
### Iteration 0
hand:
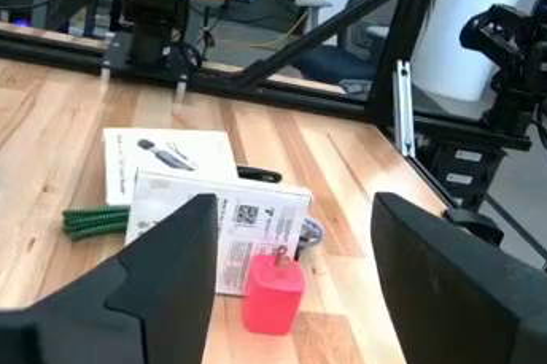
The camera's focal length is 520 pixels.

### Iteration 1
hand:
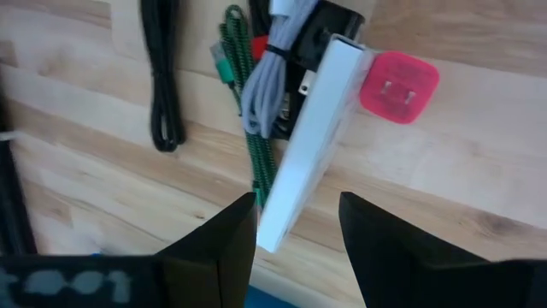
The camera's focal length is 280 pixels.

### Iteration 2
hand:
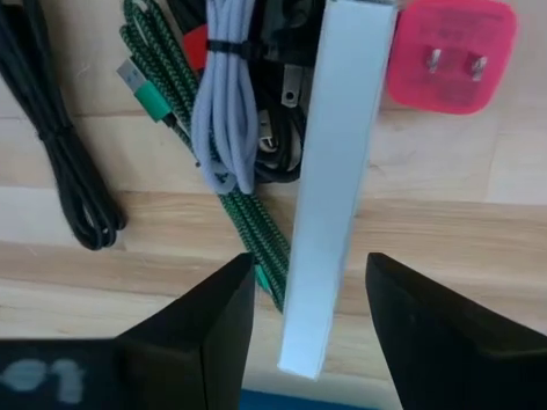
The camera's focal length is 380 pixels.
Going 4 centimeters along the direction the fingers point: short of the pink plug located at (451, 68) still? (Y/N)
N.
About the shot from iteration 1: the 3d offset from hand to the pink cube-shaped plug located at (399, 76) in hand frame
5.5 centimeters right, 4.6 centimeters up, 5.4 centimeters forward.
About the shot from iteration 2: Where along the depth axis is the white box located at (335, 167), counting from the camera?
Roughly 9.3 centimeters.
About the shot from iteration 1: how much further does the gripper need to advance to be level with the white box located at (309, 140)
Roughly 2.7 centimeters.
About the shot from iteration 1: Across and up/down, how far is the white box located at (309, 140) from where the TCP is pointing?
0.5 centimeters right, 1.8 centimeters up.
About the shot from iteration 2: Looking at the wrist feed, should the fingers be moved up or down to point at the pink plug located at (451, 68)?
Up.
